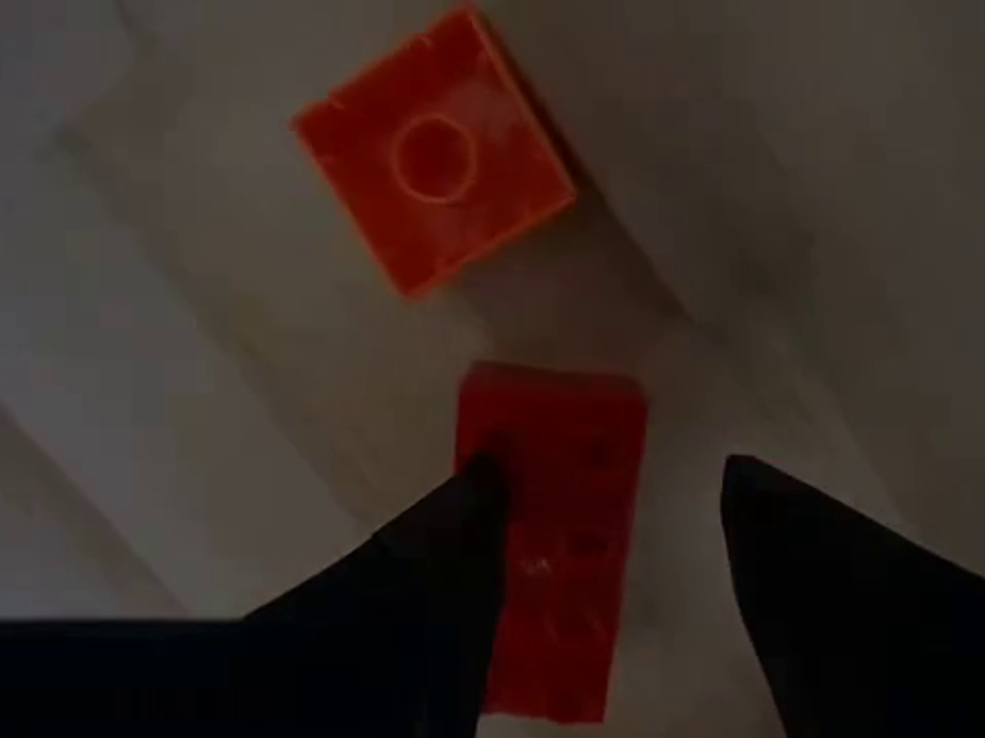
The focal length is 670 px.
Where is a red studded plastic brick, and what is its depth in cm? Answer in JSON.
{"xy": [423, 136], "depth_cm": 9.7}
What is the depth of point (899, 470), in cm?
13.0
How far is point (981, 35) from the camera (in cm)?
11.0
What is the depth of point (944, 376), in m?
0.125
